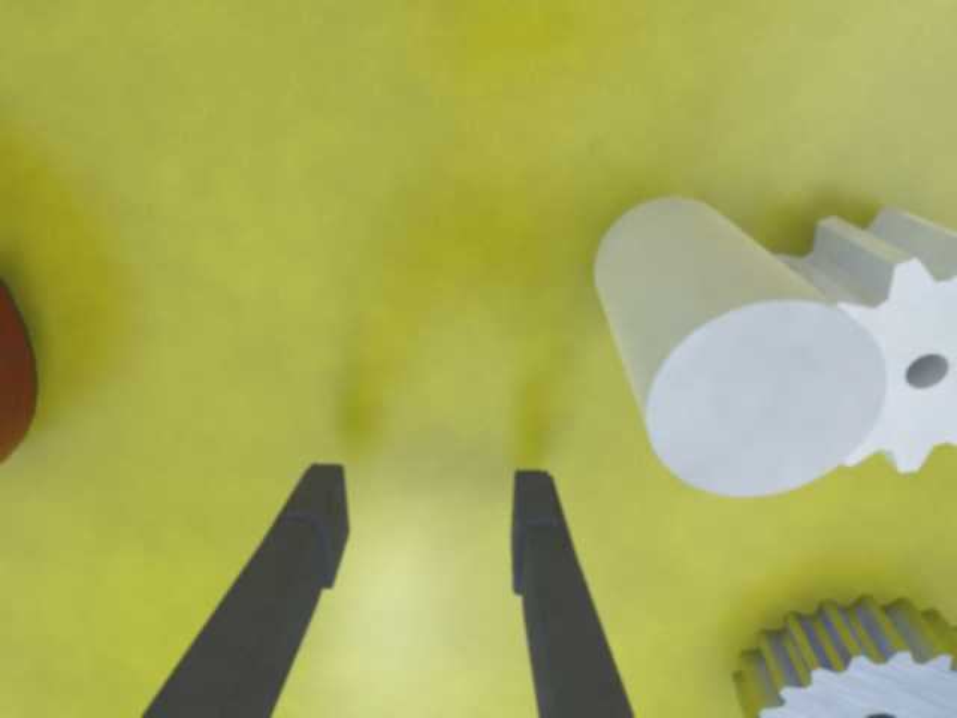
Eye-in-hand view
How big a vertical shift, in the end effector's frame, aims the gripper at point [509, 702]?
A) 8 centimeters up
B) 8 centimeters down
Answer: B) 8 centimeters down
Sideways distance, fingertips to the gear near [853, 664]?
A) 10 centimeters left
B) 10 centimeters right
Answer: B) 10 centimeters right
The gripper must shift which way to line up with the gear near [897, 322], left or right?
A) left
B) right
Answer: B) right
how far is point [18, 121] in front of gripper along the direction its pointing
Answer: 1 centimeter
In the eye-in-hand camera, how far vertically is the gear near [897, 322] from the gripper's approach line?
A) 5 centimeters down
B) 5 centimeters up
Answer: B) 5 centimeters up
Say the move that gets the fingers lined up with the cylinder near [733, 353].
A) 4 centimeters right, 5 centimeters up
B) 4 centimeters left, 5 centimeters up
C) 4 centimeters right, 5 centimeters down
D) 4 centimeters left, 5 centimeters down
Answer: A) 4 centimeters right, 5 centimeters up
